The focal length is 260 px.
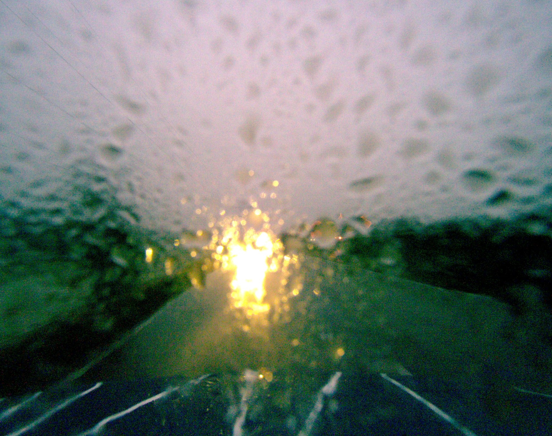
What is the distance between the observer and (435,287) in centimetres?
944

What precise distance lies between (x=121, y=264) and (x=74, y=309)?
10377 mm

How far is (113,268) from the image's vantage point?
10.0 meters

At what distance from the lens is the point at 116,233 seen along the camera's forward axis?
10.9 meters

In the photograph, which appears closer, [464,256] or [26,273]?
[464,256]

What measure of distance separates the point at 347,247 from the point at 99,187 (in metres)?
42.3

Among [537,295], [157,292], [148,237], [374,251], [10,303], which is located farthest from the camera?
[374,251]

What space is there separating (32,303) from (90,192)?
1688cm

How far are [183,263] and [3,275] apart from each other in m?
29.3

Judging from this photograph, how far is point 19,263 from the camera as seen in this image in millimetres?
54069

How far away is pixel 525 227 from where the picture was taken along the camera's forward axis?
36.6ft

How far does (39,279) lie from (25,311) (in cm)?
2071

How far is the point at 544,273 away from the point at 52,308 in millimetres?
28246

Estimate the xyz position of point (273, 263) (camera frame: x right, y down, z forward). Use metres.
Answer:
(-0.07, 1.00, 5.52)

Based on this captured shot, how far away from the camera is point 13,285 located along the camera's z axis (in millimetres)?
26615

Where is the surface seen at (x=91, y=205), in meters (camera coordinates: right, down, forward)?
(-8.28, -0.53, 10.84)

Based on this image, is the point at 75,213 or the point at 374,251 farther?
the point at 374,251

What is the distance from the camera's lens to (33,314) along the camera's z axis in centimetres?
1591

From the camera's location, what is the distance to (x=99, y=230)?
10.2 metres

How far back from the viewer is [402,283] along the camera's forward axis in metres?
9.92

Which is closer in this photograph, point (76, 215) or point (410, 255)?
point (76, 215)

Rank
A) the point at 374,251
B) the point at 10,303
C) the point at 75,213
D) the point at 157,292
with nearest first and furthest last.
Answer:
the point at 157,292
the point at 75,213
the point at 10,303
the point at 374,251

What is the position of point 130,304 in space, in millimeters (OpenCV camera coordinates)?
(-3930, 2336, 6343)
